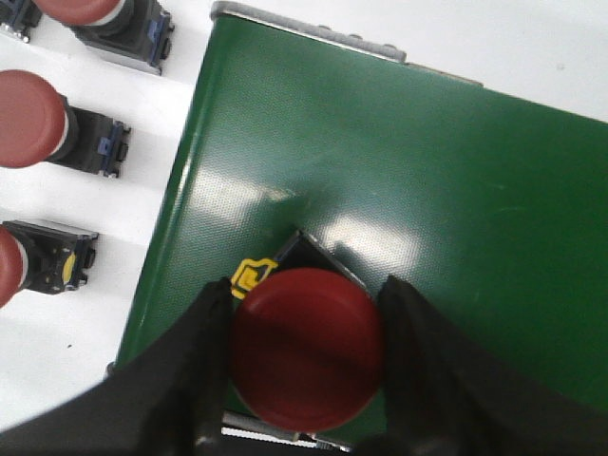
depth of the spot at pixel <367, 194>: 19 cm
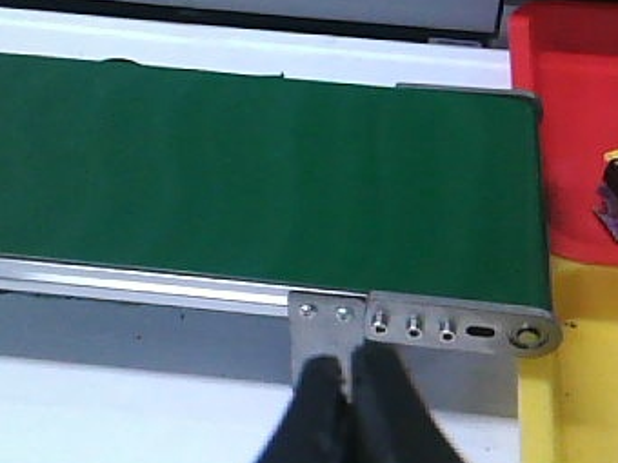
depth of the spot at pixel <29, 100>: 47 cm
